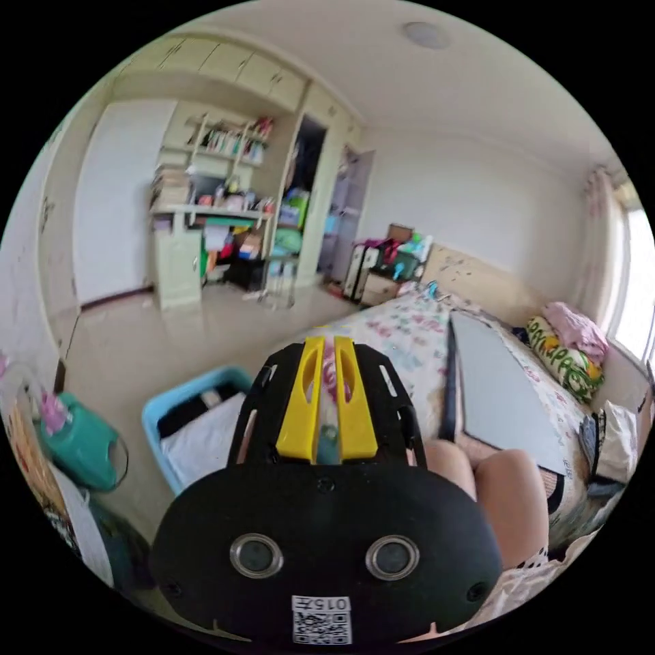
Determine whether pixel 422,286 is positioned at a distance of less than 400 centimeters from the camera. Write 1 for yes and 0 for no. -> 1
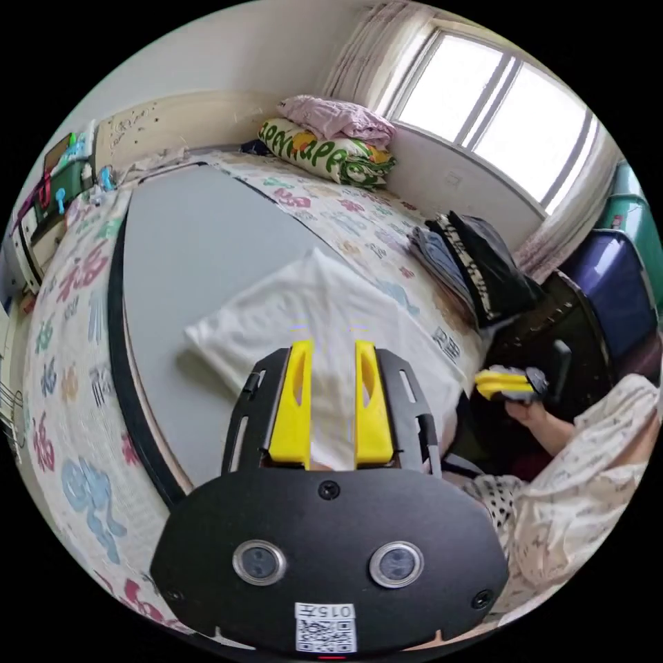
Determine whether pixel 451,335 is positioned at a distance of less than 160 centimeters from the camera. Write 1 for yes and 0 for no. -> 1
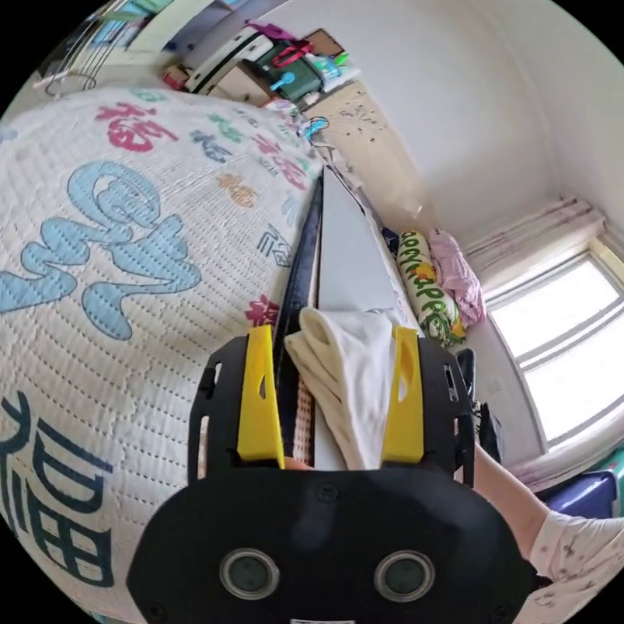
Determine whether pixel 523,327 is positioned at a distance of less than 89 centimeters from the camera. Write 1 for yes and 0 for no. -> 0
